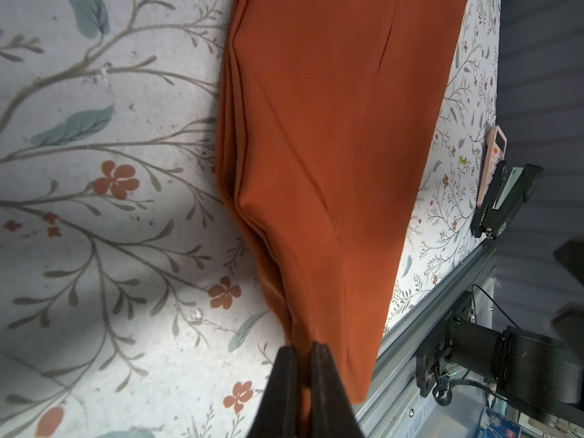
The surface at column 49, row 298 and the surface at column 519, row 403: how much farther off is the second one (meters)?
Roughly 0.182 m.
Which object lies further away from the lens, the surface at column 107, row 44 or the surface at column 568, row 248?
The surface at column 568, row 248.
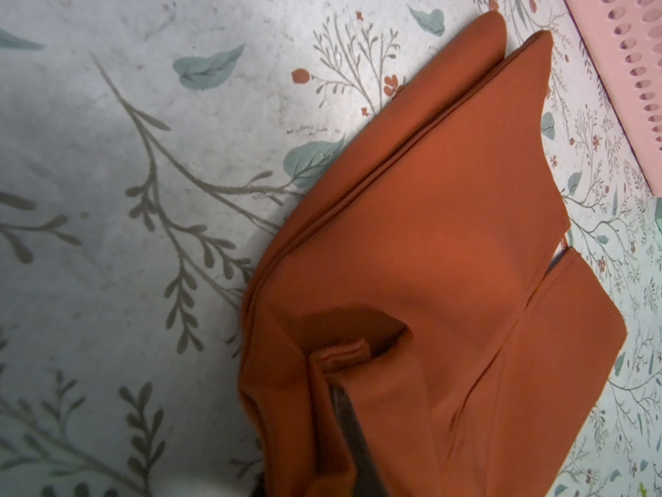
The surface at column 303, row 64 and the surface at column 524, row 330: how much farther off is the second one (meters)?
Roughly 0.086 m.
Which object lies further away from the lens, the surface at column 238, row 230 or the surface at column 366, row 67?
The surface at column 366, row 67.
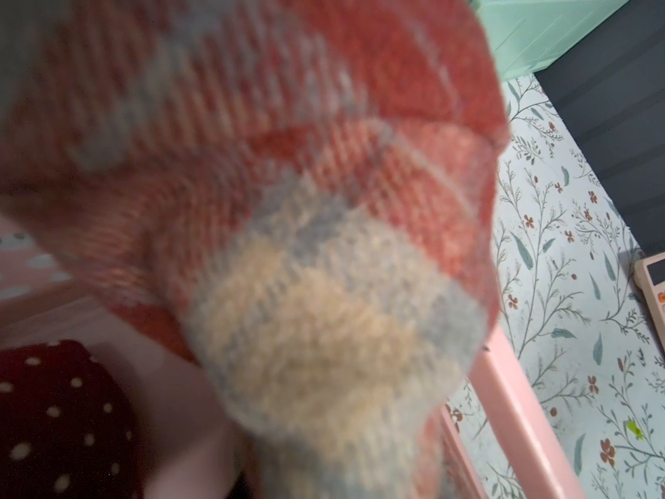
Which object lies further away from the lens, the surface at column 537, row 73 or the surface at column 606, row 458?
The surface at column 537, row 73.
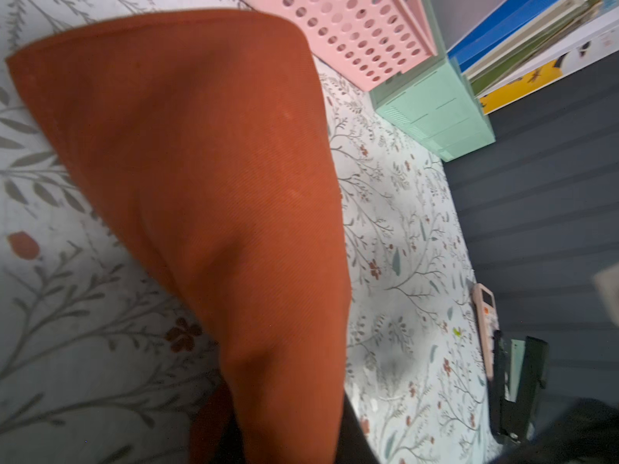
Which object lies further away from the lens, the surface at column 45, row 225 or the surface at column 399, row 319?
The surface at column 399, row 319.
